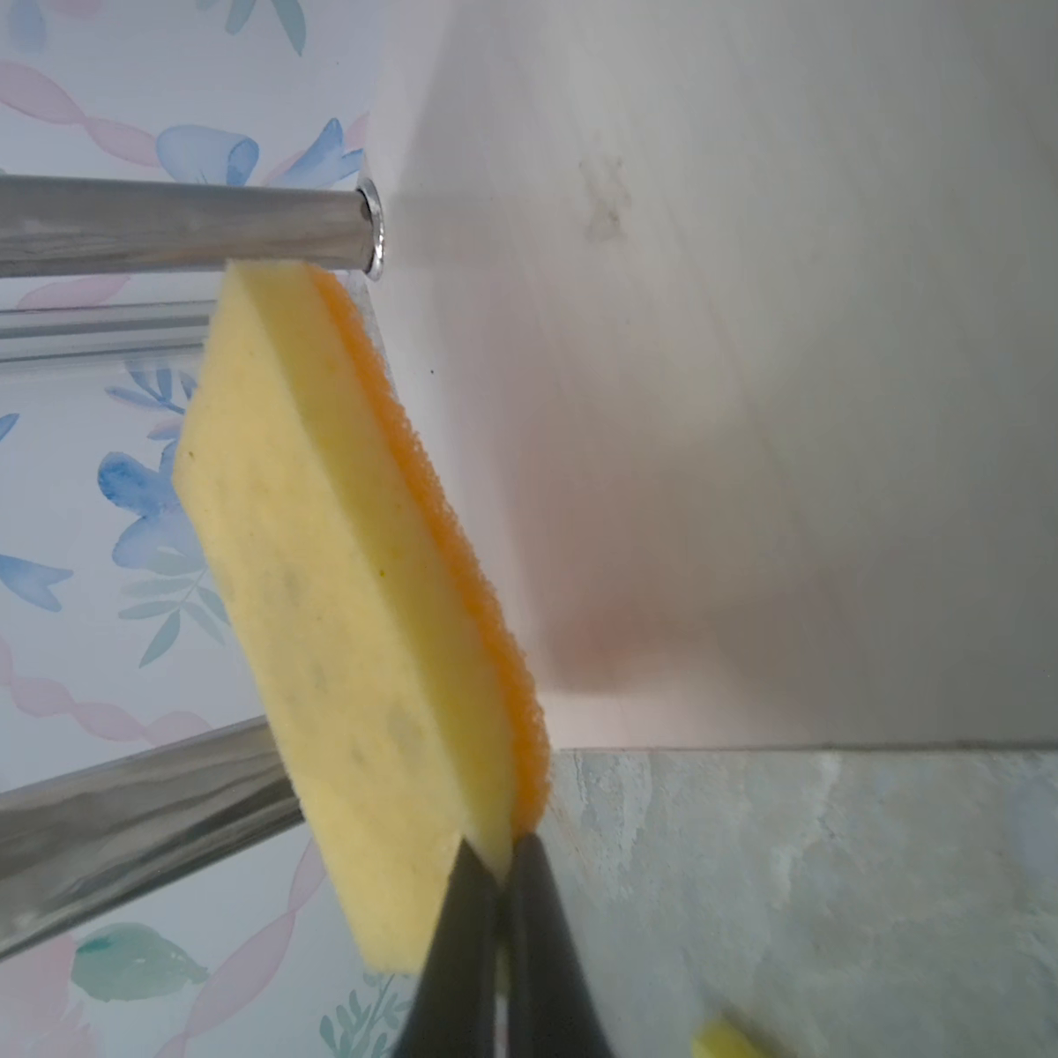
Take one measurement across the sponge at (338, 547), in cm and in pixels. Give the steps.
True size ≈ 9.4 cm
Edge pixels: (229, 269), (457, 847)
Apparent size = √((457 - 229)² + (847 - 269)²) = 621 px
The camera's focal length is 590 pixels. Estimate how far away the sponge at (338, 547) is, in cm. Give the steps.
Depth = focal length · true size / apparent size = 590 · 9.4 / 621 = 8.9 cm
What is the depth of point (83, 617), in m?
0.472
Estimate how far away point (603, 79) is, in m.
0.099
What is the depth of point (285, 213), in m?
0.201
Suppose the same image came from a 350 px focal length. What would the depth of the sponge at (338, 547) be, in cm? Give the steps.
Depth = focal length · true size / apparent size = 350 · 9.4 / 621 = 5.3 cm
